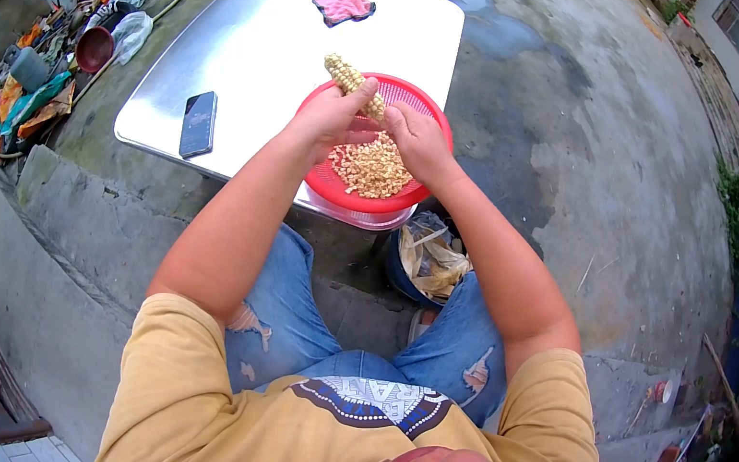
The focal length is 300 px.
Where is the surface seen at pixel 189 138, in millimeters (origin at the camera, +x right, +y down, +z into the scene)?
(-366, -187, 501)

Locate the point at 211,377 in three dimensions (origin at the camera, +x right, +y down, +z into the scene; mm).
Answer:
(-132, 128, 204)

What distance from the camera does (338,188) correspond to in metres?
0.504

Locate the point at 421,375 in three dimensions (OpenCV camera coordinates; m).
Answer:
(0.085, 0.228, 0.422)

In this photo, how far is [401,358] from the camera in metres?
0.467

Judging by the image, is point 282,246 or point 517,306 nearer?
point 517,306

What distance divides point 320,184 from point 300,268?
126 millimetres

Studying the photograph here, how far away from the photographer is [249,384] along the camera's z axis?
1.211ft

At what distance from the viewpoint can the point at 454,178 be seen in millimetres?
345

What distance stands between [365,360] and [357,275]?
0.580m

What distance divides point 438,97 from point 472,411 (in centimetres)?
60.2

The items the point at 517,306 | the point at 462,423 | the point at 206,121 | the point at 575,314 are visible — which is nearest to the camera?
the point at 462,423

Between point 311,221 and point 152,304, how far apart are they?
31.89 inches

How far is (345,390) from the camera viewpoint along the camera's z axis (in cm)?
27.5

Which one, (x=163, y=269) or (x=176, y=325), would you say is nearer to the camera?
(x=176, y=325)

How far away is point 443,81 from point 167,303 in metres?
0.658

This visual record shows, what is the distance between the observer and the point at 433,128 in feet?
1.150

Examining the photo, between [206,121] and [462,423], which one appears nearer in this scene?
[462,423]

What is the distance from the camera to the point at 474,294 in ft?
1.380

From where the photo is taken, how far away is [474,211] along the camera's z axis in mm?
338

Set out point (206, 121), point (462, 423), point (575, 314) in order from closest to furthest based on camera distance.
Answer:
point (462, 423)
point (206, 121)
point (575, 314)

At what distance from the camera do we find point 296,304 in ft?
1.299

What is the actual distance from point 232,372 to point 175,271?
193 mm
